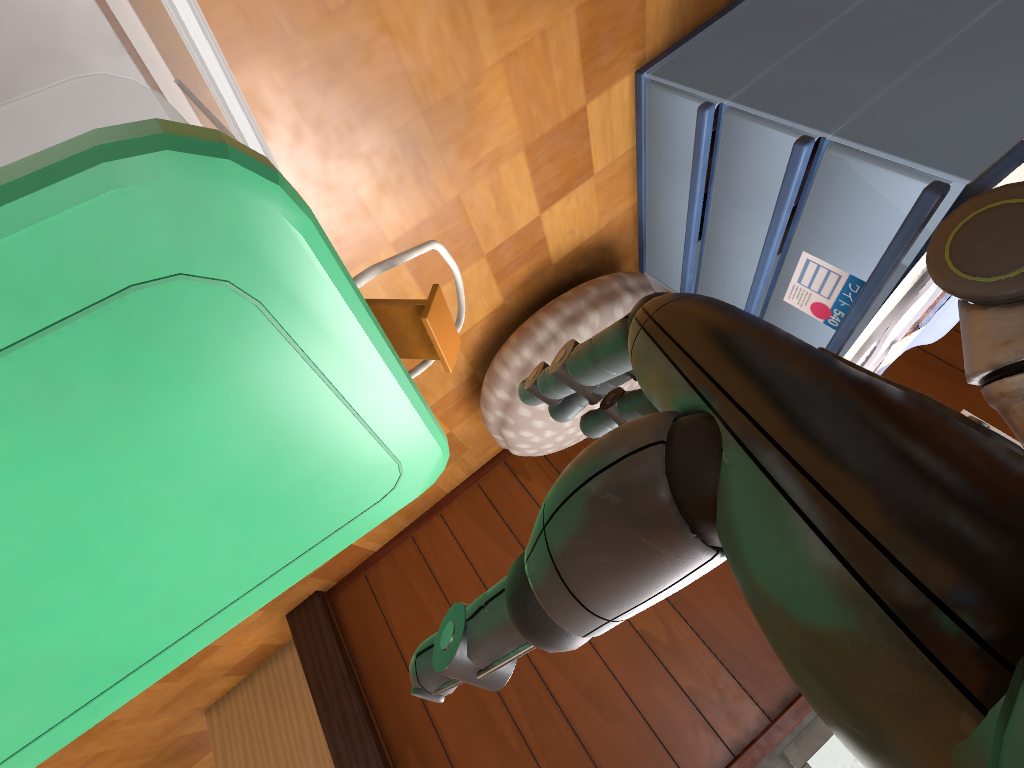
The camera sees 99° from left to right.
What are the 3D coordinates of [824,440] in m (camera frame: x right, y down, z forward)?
(0.046, 0.008, 0.064)

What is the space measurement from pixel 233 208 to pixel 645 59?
2.966 ft

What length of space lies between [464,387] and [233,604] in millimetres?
840

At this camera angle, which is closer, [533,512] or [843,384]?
[843,384]

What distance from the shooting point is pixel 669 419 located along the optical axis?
0.296 feet

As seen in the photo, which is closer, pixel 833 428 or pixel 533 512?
pixel 833 428

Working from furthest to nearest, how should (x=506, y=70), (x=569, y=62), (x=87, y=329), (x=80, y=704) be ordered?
(x=569, y=62) → (x=506, y=70) → (x=80, y=704) → (x=87, y=329)

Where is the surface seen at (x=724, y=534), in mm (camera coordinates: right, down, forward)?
(36, 25, 73)

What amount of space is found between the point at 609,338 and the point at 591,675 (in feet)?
3.908

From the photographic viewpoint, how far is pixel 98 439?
0.161 meters

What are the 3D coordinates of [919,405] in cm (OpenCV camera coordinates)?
(6.3, 0.3, 6.8)

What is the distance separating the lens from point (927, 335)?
84.8 cm

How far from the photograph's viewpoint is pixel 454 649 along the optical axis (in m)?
0.128

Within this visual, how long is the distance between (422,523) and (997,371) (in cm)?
130.5

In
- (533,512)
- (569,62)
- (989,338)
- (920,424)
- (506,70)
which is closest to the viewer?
(920,424)

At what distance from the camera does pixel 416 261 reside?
783 mm

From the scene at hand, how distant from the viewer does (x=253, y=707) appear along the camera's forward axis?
1.353 metres

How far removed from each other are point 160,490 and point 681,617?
1.196 metres

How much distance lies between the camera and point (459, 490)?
140.6 cm

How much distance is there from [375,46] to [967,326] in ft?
2.341

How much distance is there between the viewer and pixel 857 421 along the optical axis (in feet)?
0.211

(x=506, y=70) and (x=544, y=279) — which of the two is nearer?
(x=506, y=70)

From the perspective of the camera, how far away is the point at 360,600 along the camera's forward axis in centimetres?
131.8
